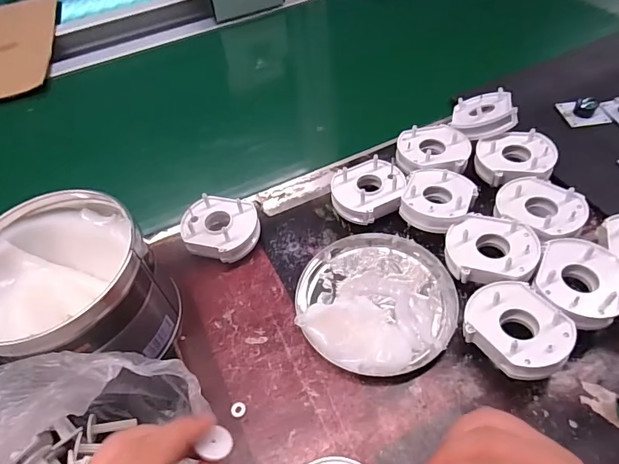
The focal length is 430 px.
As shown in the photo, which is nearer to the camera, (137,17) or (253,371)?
(253,371)

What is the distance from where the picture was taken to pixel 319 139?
3.051 ft

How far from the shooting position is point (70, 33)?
767 mm

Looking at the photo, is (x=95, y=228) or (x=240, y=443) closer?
(x=240, y=443)

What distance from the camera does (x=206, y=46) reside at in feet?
2.450

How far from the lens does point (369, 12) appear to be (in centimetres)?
78.2

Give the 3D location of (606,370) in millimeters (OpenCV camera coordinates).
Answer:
(216, 101, 315)

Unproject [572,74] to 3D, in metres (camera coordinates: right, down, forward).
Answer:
(0.319, -0.191, 0.527)

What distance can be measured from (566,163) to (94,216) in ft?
1.539

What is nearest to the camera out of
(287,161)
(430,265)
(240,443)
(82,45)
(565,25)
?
(240,443)

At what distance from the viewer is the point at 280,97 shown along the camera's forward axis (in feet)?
2.821

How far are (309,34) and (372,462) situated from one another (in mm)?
769

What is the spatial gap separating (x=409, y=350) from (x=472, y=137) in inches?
9.15

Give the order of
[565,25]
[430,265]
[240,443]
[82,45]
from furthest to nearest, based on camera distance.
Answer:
[82,45]
[565,25]
[430,265]
[240,443]

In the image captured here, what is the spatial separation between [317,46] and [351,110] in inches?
5.46

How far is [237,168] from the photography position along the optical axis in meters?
0.902

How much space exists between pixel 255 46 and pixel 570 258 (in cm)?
63.1

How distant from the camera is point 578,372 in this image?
31.4 centimetres

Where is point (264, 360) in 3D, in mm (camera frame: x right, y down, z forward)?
(-36, 102, 343)

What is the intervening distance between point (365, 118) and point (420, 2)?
0.727 feet

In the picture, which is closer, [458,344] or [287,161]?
[458,344]

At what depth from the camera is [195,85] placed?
0.785m

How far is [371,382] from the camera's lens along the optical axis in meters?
0.325
